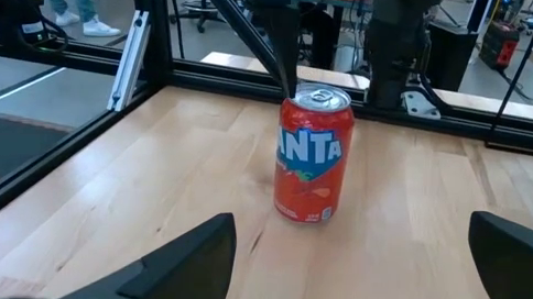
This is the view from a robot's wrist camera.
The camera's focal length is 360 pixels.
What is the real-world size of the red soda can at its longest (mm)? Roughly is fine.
127 mm.
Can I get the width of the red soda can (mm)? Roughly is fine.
60 mm.
